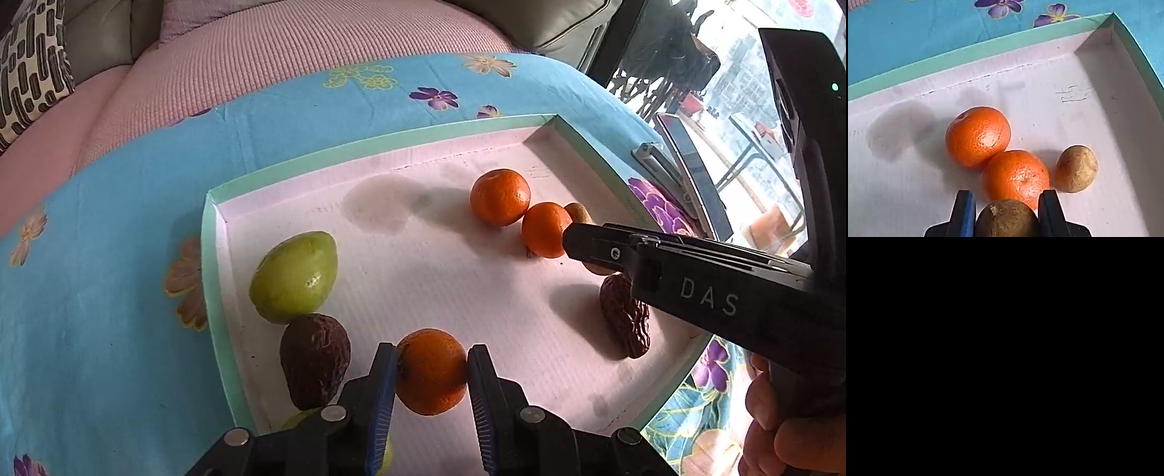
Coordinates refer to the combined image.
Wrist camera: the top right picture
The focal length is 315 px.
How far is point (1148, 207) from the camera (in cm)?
15.9
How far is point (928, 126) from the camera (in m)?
0.221
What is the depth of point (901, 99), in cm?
23.8
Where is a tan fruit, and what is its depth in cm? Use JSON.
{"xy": [1075, 169], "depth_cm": 16.1}
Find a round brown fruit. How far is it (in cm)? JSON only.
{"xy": [1007, 236], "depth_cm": 10.3}
